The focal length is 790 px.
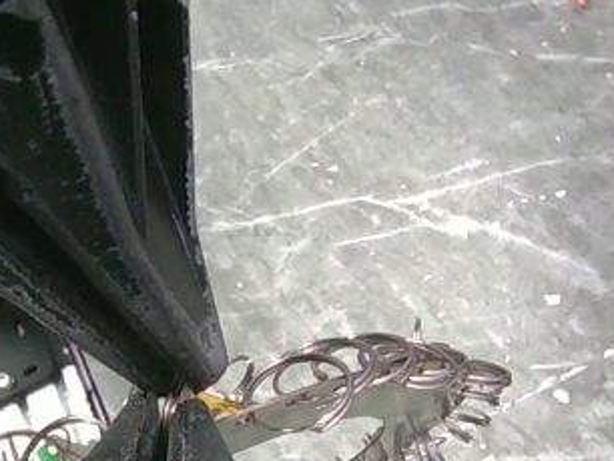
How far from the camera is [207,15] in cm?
62.2

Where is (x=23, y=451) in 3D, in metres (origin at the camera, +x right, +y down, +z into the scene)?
(-0.190, 0.148, 0.499)

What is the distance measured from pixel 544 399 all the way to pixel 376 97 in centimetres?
23.3

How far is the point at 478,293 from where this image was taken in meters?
0.505

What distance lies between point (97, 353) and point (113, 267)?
2.5 cm

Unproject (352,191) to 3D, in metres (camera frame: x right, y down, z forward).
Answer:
(0.029, -0.025, 0.545)

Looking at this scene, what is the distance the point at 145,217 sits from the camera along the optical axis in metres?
0.125

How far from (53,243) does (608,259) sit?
1.469 feet

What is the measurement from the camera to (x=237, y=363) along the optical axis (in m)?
0.506

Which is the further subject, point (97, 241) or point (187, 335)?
point (187, 335)

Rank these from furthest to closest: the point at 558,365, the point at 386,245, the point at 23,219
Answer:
1. the point at 386,245
2. the point at 558,365
3. the point at 23,219

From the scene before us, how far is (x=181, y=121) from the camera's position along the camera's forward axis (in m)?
0.141

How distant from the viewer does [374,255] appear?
20.64 inches

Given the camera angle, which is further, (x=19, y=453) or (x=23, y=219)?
(x=19, y=453)

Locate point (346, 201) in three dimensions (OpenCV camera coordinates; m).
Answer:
(0.025, -0.019, 0.543)

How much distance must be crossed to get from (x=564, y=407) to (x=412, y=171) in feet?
0.586

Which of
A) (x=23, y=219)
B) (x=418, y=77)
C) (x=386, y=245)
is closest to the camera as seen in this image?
(x=23, y=219)

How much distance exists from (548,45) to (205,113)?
0.781ft

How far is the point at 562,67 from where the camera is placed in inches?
22.00

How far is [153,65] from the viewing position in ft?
0.454

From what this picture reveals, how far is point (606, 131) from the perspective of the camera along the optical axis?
0.536 metres

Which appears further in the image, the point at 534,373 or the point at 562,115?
the point at 562,115

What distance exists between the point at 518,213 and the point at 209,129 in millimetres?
219
